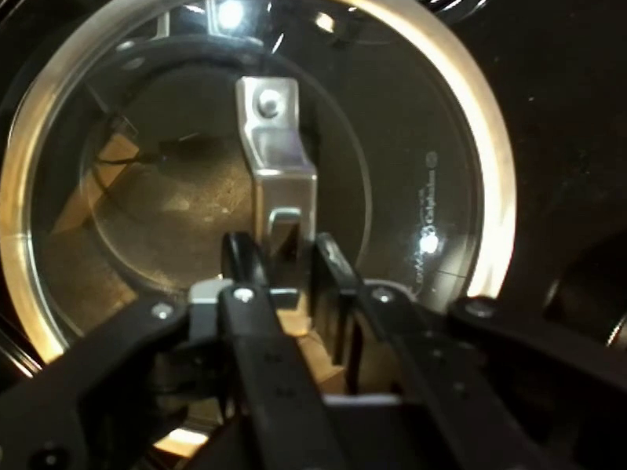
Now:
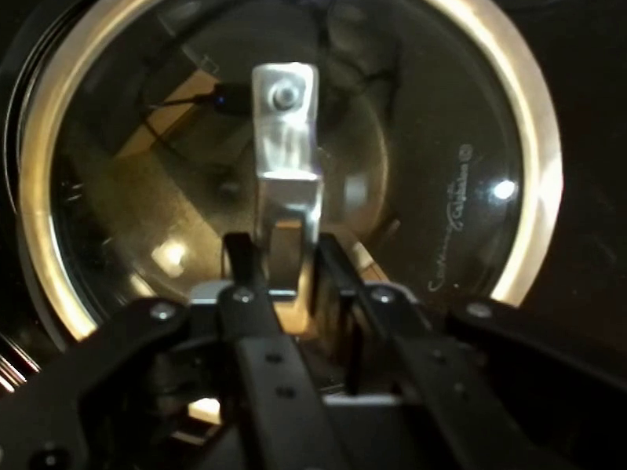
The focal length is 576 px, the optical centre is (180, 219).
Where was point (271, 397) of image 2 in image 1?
on the gripper
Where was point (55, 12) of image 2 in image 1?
[41, 63]
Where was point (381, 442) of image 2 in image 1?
on the gripper
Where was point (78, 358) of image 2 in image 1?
on the gripper
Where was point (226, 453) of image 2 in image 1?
on the gripper
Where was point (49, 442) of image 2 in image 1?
on the gripper
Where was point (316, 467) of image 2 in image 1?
on the gripper
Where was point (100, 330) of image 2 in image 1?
on the gripper
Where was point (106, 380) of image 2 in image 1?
on the gripper
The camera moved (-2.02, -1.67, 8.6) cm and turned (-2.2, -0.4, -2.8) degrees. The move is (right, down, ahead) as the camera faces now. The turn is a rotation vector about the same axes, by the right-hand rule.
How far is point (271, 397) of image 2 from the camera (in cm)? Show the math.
In image 1: it moves with the camera, so can't triangulate
Depth by eye ≈ 8.9 cm
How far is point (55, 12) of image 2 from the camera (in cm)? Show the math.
In image 1: (41, 63)
Lens distortion: small
Corrected for the turn = (41, 63) rotated by (2.2, 0.4, 2.8) degrees = (52, 33)
Shift in y = 33 − 12 = 21 px
Pixels from centre = 33 − 219 = -186 px
Depth = (focal length × move down − pixels from centre × move ahead) / shift = (576 × (-1.67) − (-186) × 8.6) / 21 = (-961.92 − (-1599.6)) / 21 = 637.68 / 21 = 30.4 cm
